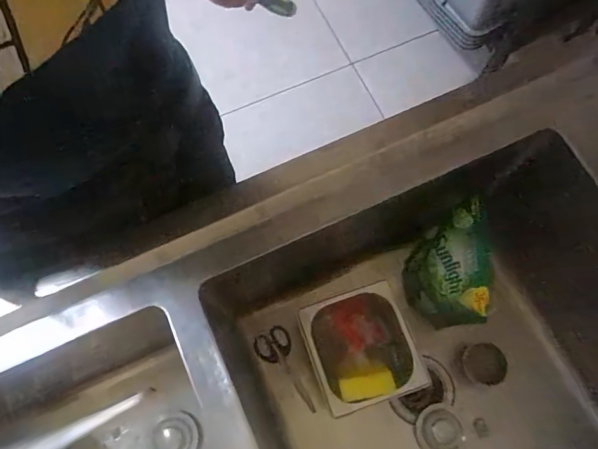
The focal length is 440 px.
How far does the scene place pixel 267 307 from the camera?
80.8cm

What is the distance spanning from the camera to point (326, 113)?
1806mm

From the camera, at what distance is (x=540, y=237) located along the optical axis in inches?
22.68

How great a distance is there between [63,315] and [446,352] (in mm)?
562

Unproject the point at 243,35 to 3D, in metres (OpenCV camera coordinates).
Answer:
(-0.241, -0.815, 1.916)

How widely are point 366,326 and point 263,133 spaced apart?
1.334 metres

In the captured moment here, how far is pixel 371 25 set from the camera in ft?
5.675

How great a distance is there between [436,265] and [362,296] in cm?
13.5

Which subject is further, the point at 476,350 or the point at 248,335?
the point at 248,335

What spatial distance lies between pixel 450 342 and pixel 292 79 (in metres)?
1.421

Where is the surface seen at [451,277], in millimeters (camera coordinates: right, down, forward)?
(235, 82, 682)

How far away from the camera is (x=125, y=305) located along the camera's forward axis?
1.723ft

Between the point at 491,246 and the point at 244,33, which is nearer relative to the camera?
the point at 491,246

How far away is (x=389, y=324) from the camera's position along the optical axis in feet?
2.360

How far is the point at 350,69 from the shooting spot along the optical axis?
1.702 meters

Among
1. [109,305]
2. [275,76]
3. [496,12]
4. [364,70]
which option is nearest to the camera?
[109,305]

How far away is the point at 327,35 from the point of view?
1.745 metres

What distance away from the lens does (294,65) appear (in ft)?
6.067

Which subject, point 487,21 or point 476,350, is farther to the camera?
point 487,21

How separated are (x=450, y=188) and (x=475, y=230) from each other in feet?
0.279

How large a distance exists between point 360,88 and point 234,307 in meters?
1.178

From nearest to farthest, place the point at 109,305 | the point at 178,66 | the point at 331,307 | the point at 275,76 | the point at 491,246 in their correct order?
1. the point at 178,66
2. the point at 109,305
3. the point at 491,246
4. the point at 331,307
5. the point at 275,76

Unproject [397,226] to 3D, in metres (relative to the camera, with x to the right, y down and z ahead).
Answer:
(0.174, 0.004, 0.785)
